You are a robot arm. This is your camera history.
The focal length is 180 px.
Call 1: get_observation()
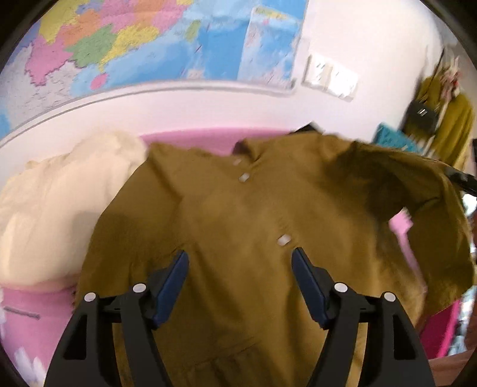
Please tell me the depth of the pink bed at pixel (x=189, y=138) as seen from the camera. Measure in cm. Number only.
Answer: 35.0
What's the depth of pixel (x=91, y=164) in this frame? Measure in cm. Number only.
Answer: 15.7
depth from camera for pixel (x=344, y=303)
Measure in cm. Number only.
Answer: 5.9
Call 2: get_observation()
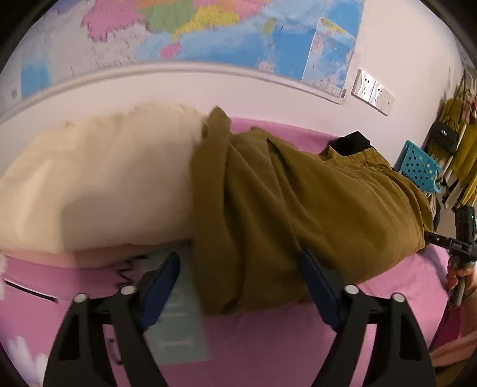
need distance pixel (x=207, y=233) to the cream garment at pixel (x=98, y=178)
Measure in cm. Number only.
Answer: 9.9
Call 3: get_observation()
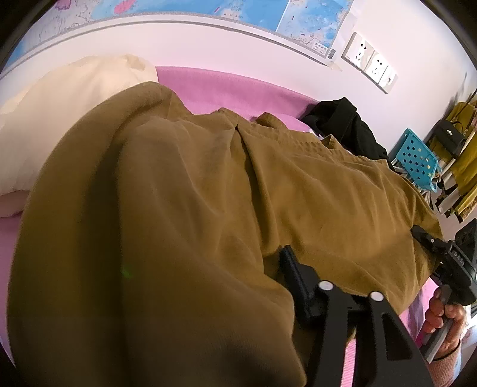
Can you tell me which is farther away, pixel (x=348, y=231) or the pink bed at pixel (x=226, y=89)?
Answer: pink bed at pixel (x=226, y=89)
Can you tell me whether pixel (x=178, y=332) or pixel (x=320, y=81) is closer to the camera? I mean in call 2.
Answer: pixel (x=178, y=332)
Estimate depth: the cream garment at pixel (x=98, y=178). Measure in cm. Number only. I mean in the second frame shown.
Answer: 11.2
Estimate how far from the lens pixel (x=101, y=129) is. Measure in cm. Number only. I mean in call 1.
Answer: 25.3
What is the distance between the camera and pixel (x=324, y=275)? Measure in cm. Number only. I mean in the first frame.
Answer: 8.1
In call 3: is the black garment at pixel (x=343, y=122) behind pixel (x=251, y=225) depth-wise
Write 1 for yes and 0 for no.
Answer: 1
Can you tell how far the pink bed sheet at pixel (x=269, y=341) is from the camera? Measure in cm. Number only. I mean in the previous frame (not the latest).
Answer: 12.3
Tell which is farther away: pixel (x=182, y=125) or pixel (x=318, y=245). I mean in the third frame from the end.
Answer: pixel (x=182, y=125)
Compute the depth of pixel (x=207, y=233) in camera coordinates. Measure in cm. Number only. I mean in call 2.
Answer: 10.7
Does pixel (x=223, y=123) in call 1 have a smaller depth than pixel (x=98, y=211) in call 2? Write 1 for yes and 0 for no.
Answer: 0
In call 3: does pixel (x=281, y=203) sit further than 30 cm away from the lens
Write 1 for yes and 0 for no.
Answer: 0
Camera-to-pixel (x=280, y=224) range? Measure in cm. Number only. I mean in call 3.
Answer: 12.3
